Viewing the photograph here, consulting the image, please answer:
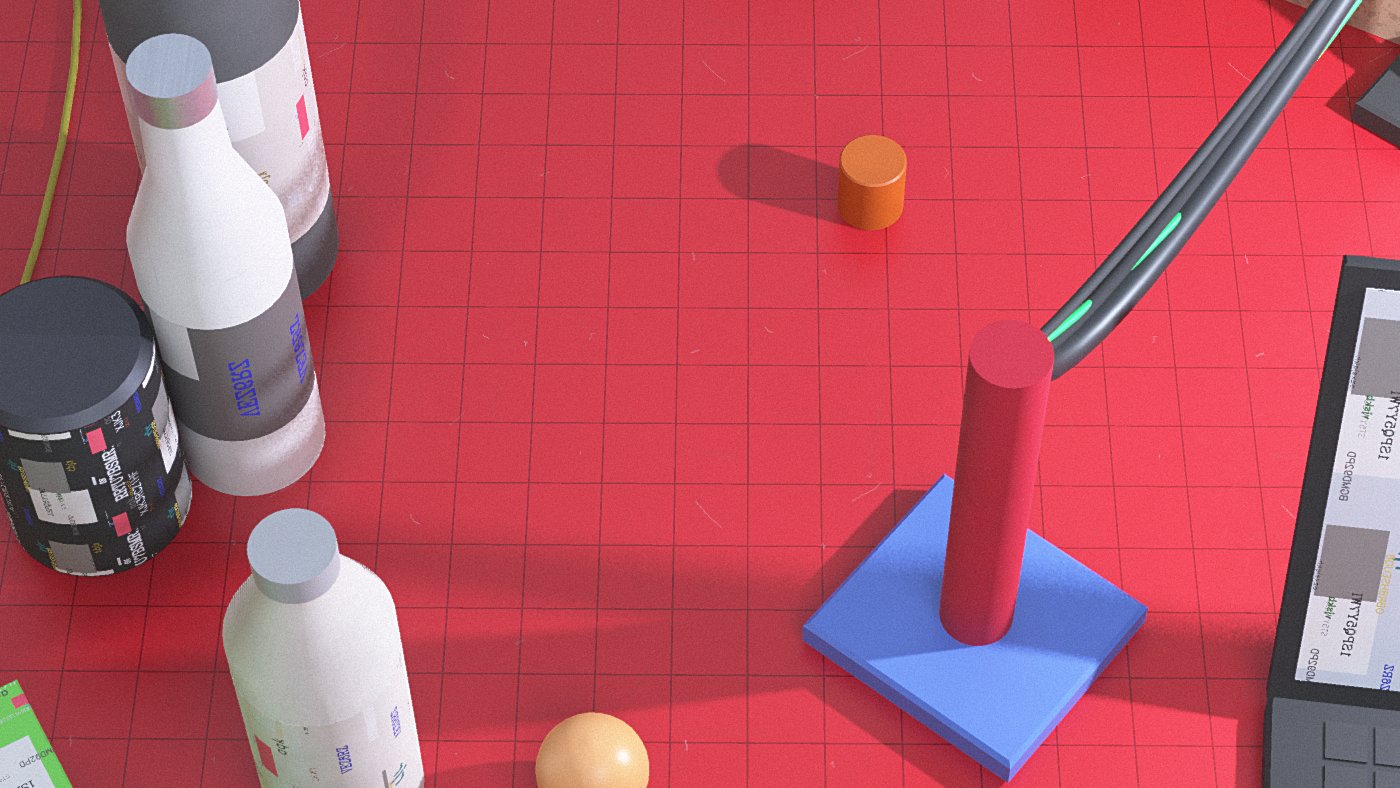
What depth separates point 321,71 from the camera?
1353mm

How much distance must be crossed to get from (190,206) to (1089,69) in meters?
0.455

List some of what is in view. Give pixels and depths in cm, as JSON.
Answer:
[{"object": "can", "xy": [86, 429], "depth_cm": 111.5}]

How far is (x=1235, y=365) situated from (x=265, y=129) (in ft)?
1.360

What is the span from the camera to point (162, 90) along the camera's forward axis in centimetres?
104.2

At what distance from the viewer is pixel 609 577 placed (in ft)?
3.929

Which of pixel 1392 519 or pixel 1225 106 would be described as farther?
pixel 1225 106

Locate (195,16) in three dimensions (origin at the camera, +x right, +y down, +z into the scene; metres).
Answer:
(-0.189, -0.142, 1.120)

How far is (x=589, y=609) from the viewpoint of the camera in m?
1.189

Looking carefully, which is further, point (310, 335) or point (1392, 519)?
point (310, 335)

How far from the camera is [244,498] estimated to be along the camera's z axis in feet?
4.004

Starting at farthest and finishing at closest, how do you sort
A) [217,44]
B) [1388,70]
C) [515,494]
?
[1388,70] > [515,494] > [217,44]

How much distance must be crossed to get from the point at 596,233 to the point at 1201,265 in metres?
0.262

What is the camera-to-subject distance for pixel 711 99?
4.402 ft

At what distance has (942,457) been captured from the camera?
1230mm

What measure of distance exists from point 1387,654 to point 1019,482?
0.571ft

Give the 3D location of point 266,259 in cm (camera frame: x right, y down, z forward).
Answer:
(-16.2, -5.0, 111.4)

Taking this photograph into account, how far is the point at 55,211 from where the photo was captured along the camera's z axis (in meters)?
1.307
